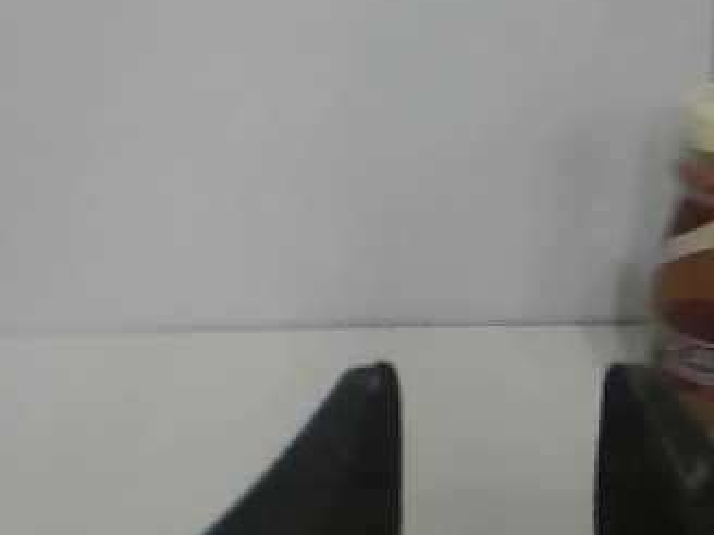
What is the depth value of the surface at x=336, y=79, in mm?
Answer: 484
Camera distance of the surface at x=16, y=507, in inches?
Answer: 18.5
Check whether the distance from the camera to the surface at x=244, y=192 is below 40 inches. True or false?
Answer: True.
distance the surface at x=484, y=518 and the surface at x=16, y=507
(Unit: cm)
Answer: 19.1
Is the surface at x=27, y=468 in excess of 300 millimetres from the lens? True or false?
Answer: True.
